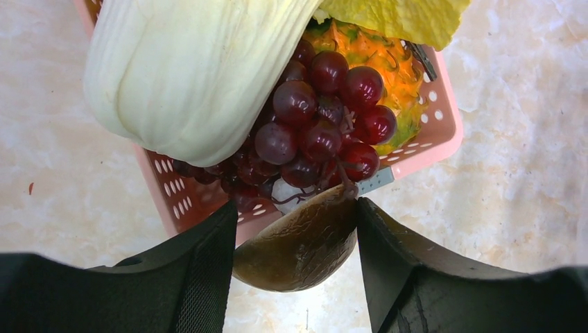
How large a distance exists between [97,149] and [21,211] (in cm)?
6.9

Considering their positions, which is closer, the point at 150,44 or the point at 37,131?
the point at 150,44

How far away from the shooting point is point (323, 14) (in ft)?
0.54

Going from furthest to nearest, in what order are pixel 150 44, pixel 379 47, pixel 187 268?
1. pixel 379 47
2. pixel 150 44
3. pixel 187 268

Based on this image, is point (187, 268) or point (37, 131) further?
point (37, 131)

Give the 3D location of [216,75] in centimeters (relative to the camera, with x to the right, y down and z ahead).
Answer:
(-3.1, -3.4, 11.2)

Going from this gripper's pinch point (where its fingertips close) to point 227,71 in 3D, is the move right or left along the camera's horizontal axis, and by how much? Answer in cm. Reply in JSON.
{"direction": "left", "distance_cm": 2.7}

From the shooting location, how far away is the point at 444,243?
30.8cm

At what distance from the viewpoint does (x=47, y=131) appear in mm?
223

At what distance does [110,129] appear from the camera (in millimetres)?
113

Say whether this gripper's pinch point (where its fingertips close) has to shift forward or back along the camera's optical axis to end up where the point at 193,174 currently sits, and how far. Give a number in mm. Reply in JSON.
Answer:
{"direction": "forward", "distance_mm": 41}

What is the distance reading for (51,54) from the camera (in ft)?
0.73

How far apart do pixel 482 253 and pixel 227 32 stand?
0.34 metres

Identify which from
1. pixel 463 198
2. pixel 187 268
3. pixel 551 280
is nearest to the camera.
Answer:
pixel 551 280

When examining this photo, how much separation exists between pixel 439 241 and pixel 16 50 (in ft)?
1.31

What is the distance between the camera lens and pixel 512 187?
32.9cm

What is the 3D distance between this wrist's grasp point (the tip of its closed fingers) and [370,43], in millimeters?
107

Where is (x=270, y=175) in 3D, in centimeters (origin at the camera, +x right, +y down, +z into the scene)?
(-1.4, 0.5, 14.6)

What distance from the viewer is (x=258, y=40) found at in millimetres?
117

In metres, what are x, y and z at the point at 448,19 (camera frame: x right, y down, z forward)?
(0.062, -0.062, 0.124)

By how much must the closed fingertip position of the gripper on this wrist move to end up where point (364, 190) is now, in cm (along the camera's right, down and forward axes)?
(4.3, -0.4, 4.7)

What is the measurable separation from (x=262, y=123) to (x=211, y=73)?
35 mm

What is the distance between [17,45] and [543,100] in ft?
1.65

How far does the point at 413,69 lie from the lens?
0.20 m

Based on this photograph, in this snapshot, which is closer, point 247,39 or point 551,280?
point 551,280

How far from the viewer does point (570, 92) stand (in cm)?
34.8
